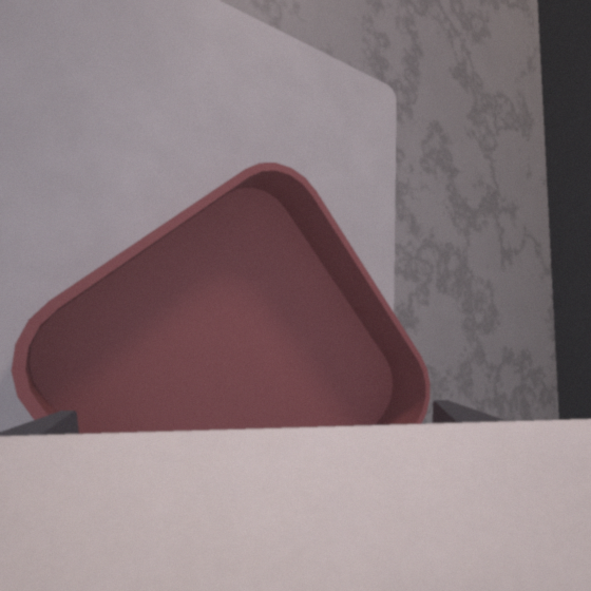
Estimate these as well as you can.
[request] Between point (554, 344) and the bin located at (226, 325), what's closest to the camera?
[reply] bin located at (226, 325)
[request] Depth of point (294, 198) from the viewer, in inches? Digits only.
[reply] 15.4
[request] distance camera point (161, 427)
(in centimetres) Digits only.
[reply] 33.4
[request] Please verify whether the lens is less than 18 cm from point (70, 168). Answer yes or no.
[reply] no
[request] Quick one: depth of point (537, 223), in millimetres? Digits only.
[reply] 686
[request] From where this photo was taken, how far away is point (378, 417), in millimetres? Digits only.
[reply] 460
